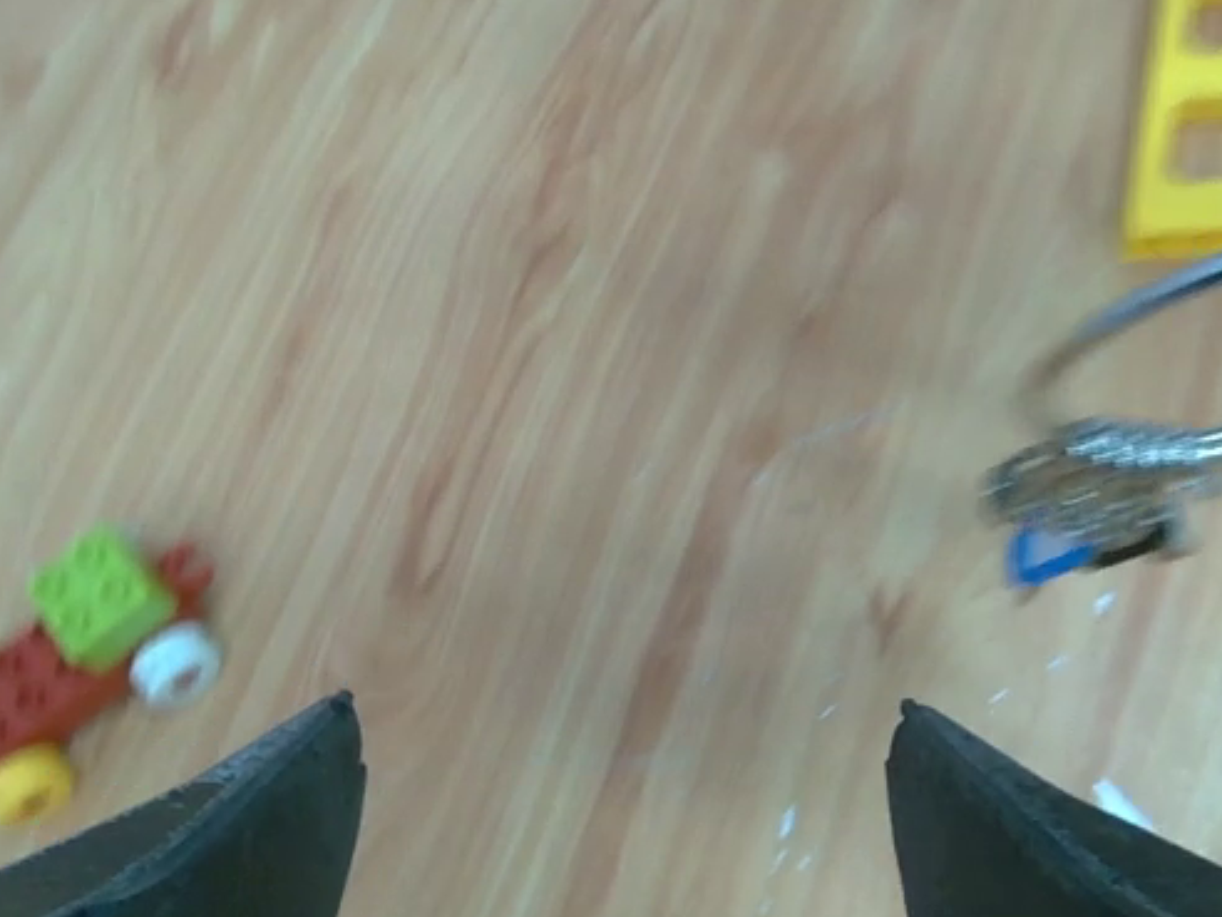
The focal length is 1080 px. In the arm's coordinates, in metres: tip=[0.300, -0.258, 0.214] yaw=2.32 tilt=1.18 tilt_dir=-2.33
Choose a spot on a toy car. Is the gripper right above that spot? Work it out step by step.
Toy car: at (115, 637)
Going straight down, the gripper lands at: (723, 832)
Offset right in the picture ≈ -0.188 m
Offset up in the picture ≈ 0.058 m
Picture right, in the arm's axes = (cos(yaw), sin(yaw)) = (cos(2.32), sin(2.32)) = (-0.681, 0.732)
Picture up, in the arm's axes = (-sin(yaw), cos(yaw)) = (-0.732, -0.681)
Move = offset right · picture right + offset up · picture up = -0.188 · (-0.681, 0.732) + 0.058 · (-0.732, -0.681) = (0.086, -0.177) m
New position = tip + move = (0.300, -0.258) + (0.086, -0.177) = (0.386, -0.435) m
Length of the move = √(0.086² + (-0.177)²) = 0.197 m
Lined up (within 0.02 m)? 0.197 ≥ 0.02, so no
